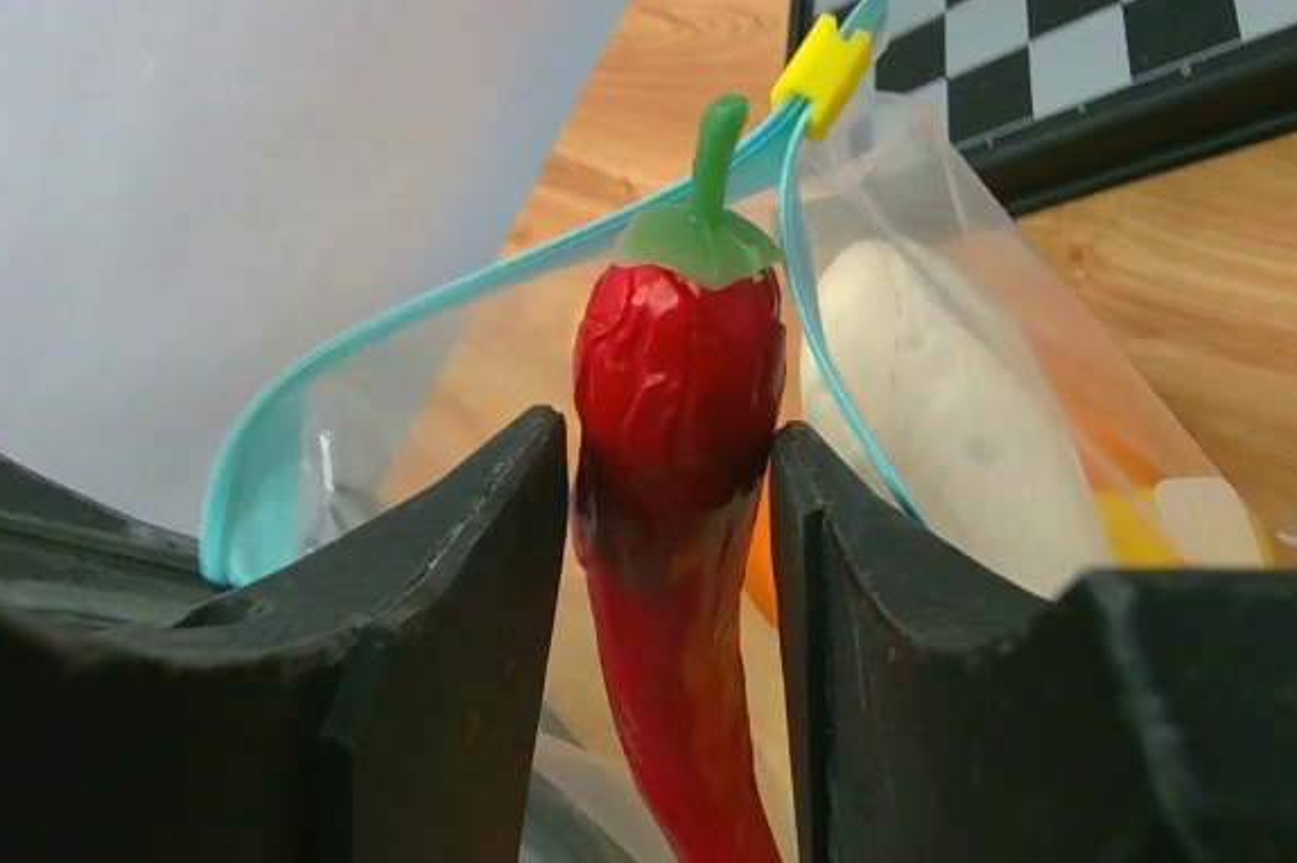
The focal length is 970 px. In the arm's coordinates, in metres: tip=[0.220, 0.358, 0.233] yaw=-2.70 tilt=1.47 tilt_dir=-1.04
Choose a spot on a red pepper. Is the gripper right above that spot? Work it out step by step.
Red pepper: pixel (683, 337)
Where the gripper would land: (1190, 665)
Offset right in the picture: about 0.023 m (as if seen from straight overhead; perspective puts the point's pixel left of the landing spot)
Offset up in the picture: about -0.002 m
Picture right, in the arm's axes = (cos(yaw), sin(yaw)) = (cos(-2.70), sin(-2.70)) = (-0.904, -0.427)
Picture up, in the arm's axes = (-sin(yaw), cos(yaw)) = (0.427, -0.904)
Move = offset right * picture right + offset up * picture up = 0.023 * (-0.904, -0.427) + (-0.002) * (0.427, -0.904) = (-0.022, -0.008) m
New position = tip + move = (0.220, 0.358) + (-0.022, -0.008) = (0.198, 0.350) m
Length of the move = sqrt((-0.022)^2 + (-0.008)^2) = 0.023 m
Lined up (within 0.02 m)? 0.023 >= 0.02, so no
